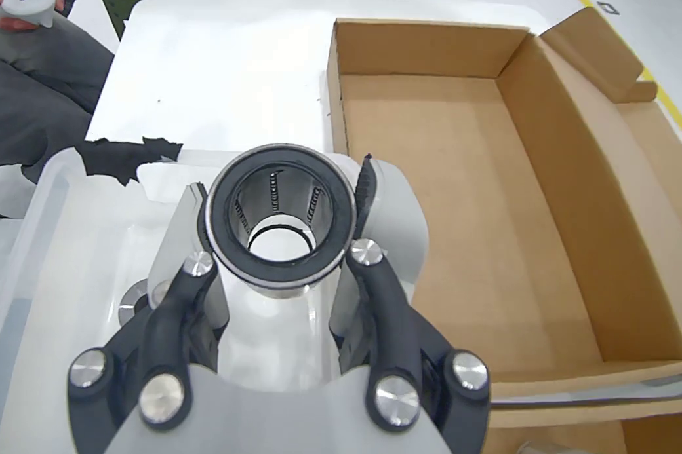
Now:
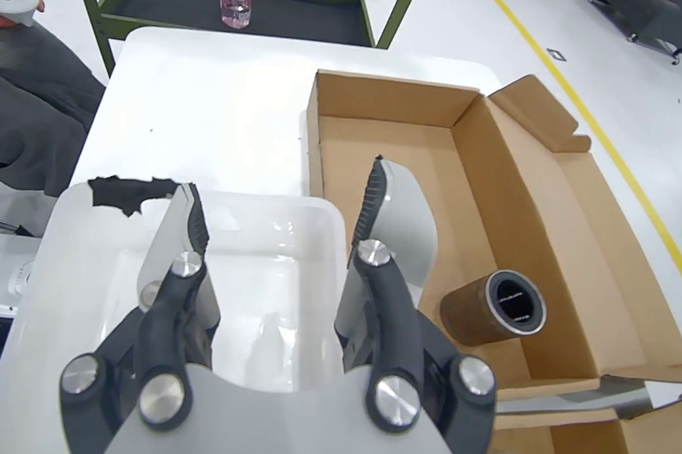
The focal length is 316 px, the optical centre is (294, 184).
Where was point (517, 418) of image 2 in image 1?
[586, 409]
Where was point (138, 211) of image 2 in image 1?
[134, 178]
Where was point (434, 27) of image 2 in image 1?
out of view
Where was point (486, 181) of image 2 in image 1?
[540, 134]
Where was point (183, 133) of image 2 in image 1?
[193, 101]
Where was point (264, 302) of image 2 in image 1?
hidden
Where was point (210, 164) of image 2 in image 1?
[222, 132]
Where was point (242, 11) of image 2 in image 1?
out of view
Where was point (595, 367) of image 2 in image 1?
out of view
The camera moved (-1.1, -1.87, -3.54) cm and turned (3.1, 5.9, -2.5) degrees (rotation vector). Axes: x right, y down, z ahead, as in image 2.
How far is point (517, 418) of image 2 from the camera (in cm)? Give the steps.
Match in image 1: (586, 409)
Lens distortion: too large to triangulate
Depth by eye ≈ 20.1 cm
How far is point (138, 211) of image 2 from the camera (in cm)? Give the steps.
Match in image 1: (134, 178)
Lens distortion: small
Corrected for the turn = (134, 178) rotated by (-3.1, -5.9, 2.5) degrees = (91, 187)
Shift in x = 91 - 138 = -47 px
Pixels from centre = 91 - 294 = -203 px
Depth = (focal length × move right - pixels from centre × move ahead) / shift = (316 × (-1.1) - (-203) × (-3.54)) / (-47) = (-347.6 - 718.62) / (-47) = -1066.22 / (-47) = 22.7 cm
